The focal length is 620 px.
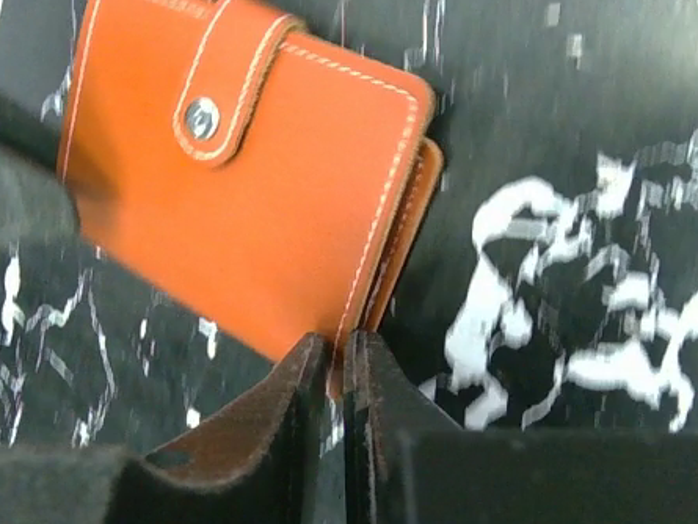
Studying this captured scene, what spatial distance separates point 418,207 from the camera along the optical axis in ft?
0.46

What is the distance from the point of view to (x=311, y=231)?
144mm

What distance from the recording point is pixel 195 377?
0.20 m

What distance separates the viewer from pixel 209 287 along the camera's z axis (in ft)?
0.54

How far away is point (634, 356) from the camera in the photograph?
0.413ft

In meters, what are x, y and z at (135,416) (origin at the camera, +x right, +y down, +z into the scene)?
(-0.074, 0.053, 0.214)

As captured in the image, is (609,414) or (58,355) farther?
(58,355)

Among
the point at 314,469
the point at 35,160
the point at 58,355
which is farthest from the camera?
the point at 58,355

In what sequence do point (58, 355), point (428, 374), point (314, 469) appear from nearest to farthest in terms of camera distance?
point (314, 469) → point (428, 374) → point (58, 355)

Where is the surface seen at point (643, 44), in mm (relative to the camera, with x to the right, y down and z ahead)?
(56, -41, 115)

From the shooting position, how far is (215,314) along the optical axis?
168 mm

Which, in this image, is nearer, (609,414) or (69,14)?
(609,414)

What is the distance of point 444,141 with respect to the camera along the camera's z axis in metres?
0.14

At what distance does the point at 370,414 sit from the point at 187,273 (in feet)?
0.30

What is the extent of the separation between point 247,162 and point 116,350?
10.0 cm

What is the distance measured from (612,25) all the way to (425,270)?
0.07m

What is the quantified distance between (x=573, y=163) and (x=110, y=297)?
6.07 inches

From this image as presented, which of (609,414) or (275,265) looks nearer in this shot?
(609,414)

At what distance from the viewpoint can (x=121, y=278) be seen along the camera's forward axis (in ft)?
0.67

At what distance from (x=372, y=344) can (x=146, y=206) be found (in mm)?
78

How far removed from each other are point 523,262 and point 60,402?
0.19 meters

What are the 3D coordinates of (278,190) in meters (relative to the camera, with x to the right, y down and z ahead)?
(-0.017, -0.017, 0.146)

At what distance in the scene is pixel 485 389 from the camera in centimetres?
14.5
